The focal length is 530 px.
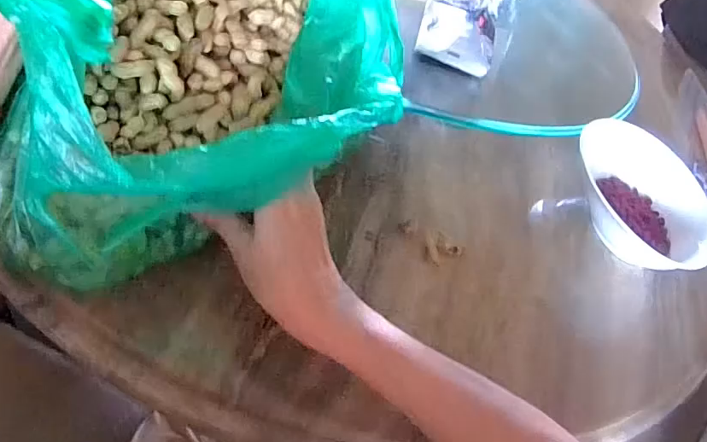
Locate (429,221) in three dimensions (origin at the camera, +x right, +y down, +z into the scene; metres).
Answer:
(0.069, 0.002, 0.470)

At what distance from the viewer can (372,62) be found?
0.424 metres

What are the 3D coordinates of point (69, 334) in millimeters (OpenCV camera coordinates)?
(-198, 89, 335)

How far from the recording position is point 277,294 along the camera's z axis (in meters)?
0.316

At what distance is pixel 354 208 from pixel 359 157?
0.066 metres

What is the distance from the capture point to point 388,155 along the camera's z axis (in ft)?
1.693

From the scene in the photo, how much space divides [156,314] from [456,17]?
425 millimetres

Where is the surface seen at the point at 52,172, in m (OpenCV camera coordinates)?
(-0.147, -0.021, 0.228)

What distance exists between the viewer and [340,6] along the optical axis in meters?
0.421

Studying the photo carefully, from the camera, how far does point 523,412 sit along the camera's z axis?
0.967ft

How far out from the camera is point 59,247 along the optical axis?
0.272 m

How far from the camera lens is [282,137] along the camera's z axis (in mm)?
283

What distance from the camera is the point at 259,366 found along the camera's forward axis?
0.349 meters

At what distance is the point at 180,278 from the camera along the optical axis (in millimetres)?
369

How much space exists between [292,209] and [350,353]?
0.316ft

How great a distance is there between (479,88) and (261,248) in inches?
15.21
